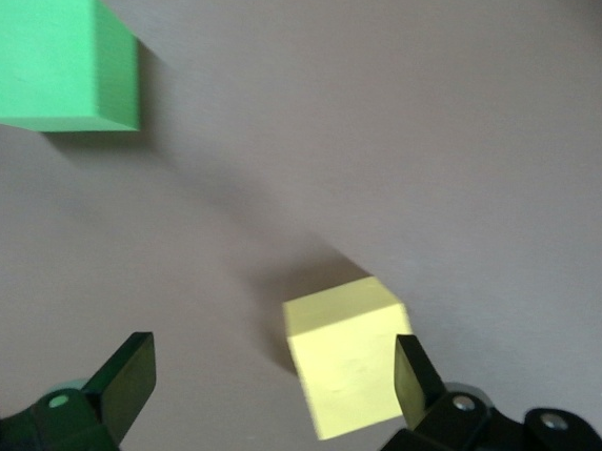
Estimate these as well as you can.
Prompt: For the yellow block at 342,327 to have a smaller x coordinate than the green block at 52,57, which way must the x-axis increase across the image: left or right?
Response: left

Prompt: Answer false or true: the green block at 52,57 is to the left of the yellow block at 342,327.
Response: true

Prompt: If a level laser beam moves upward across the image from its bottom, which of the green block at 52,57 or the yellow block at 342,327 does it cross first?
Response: the yellow block

